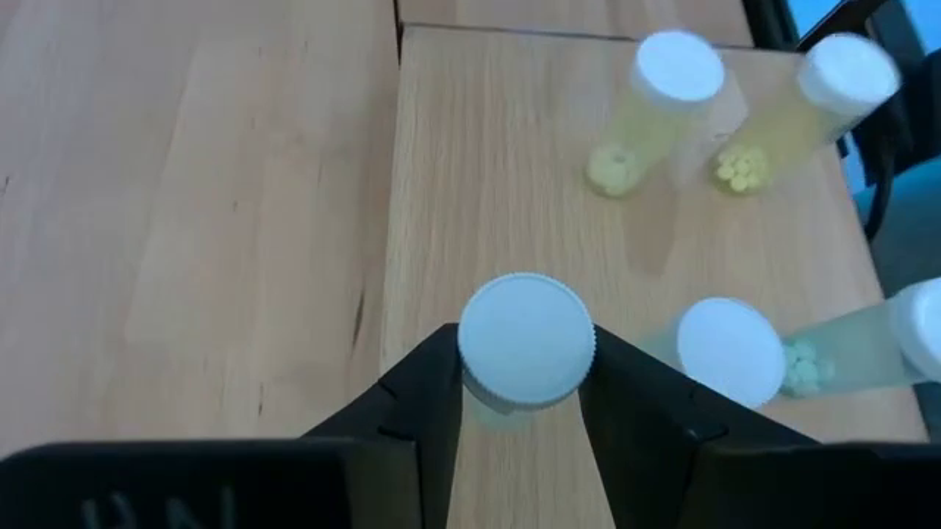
1. In this image, is the white-capped bottle at (524, 341) narrower than 0.04 m? Format: JSON
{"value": true}
